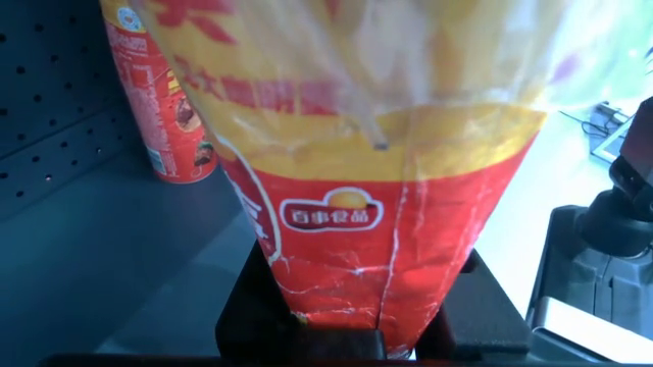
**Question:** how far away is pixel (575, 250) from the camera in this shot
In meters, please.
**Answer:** 0.468 m.

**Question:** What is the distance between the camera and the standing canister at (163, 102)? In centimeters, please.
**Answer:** 26.6 cm.

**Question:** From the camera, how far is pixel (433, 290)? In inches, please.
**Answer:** 2.4 in.

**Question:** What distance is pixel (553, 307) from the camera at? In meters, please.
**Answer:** 0.410 m.

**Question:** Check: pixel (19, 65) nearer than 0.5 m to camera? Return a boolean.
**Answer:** True

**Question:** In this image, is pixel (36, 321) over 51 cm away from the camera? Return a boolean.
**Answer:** False

